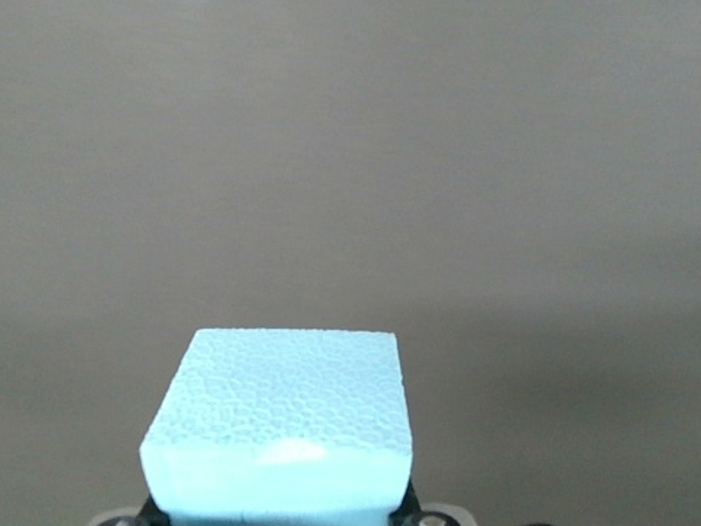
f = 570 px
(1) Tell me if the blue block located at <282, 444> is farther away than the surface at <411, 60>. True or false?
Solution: False.
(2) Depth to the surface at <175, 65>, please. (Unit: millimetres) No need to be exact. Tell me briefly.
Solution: The camera sees the surface at <175, 65> at a depth of 494 mm.
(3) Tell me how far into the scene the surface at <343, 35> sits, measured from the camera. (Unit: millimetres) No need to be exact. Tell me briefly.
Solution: From the lens, the surface at <343, 35> is about 491 mm away.
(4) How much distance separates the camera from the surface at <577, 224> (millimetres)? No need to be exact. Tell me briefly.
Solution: The camera is separated from the surface at <577, 224> by 527 mm.
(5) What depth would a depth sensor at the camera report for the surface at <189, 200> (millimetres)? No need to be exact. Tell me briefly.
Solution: The distance between the lens and the surface at <189, 200> is 519 mm.
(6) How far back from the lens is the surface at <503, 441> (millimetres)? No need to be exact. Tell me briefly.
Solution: The range from the camera to the surface at <503, 441> is 573 mm.
